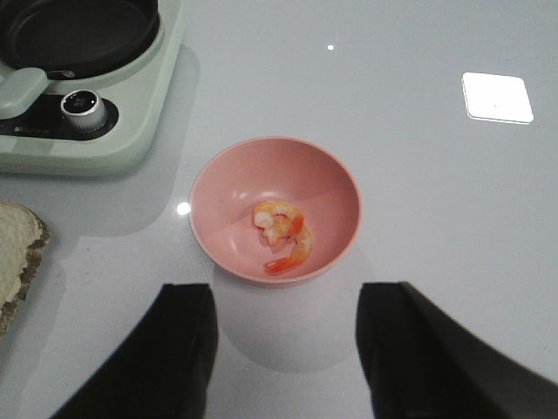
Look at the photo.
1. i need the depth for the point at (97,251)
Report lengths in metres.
0.37 metres.
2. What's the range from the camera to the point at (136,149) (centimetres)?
37 centimetres.
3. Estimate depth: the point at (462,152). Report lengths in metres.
0.44 metres.
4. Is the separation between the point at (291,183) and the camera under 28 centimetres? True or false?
False.
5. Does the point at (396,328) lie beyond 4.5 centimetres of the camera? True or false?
True.
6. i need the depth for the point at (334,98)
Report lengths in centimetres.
48 centimetres.
